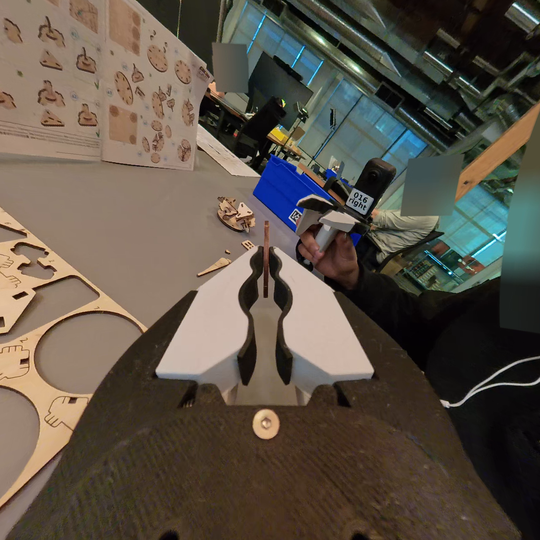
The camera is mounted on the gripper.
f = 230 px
Operator: Range to the grey bench at (117,210)?
Robot: 23.4 cm
Operator: So how far away from us is the surface at (368,49) in this picture?
Robot: 394.1 cm
Operator: i need the depth for the surface at (9,395)
Robot: 10.3 cm
Operator: Please determine whether the surface at (469,19) is closer to the camera than the surface at (133,400). Yes or no?
Robot: no
Operator: depth of the surface at (47,333)
Robot: 12.8 cm
Operator: Roughly how far is the surface at (436,83) from the grey bench at (117,210) in the actual scene?
Robot: 550.7 cm
